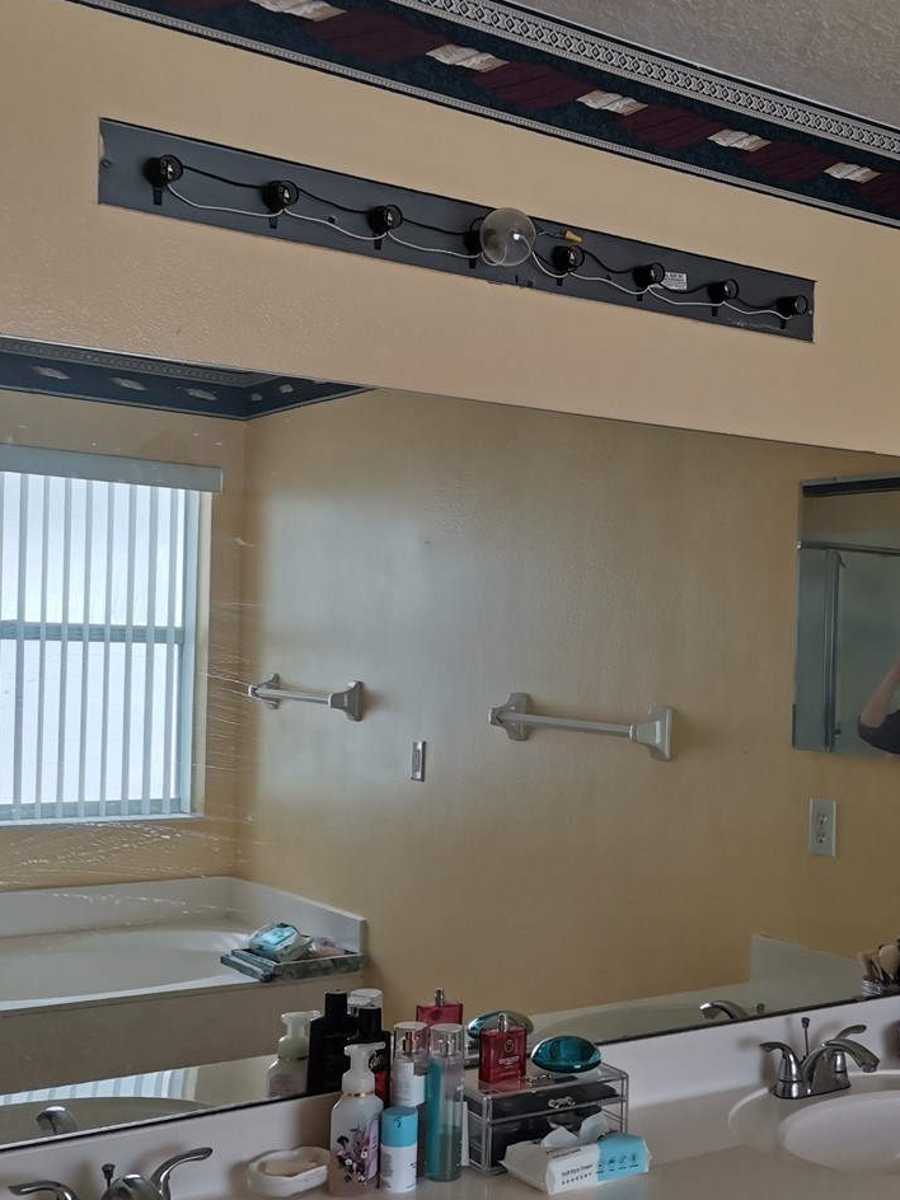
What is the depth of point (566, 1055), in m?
2.180
